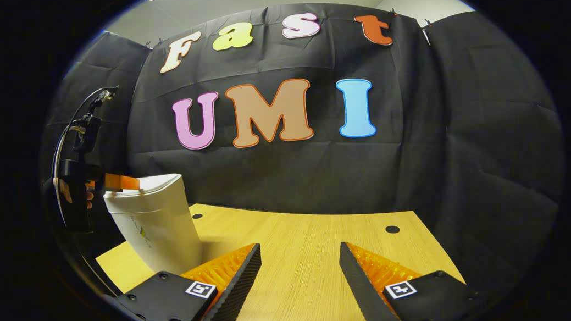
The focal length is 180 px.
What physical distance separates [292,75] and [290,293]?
834mm

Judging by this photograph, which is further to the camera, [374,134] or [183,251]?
[374,134]

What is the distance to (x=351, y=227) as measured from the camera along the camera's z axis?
56.3 centimetres

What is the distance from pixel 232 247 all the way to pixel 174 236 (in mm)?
229

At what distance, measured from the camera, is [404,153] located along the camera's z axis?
2.098ft

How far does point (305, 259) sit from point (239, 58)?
951 mm

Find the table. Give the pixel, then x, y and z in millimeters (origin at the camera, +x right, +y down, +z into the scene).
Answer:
[309,241], at (72, 280, 506)

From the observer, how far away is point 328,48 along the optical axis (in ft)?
2.10

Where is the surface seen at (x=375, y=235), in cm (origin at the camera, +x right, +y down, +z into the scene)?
(29.1, 26.8, 48.4)

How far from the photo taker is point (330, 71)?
0.66 meters

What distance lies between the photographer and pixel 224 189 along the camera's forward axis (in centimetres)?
82.8

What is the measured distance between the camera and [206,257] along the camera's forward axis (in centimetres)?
42.4

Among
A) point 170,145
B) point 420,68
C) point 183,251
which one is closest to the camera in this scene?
point 183,251

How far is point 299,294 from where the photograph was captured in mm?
281

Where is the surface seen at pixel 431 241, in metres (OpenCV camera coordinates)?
(0.459, 0.272, 0.370)

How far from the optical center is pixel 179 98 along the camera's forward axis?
773 mm

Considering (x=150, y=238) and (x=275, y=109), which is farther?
(x=275, y=109)

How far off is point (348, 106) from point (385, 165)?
1.023ft
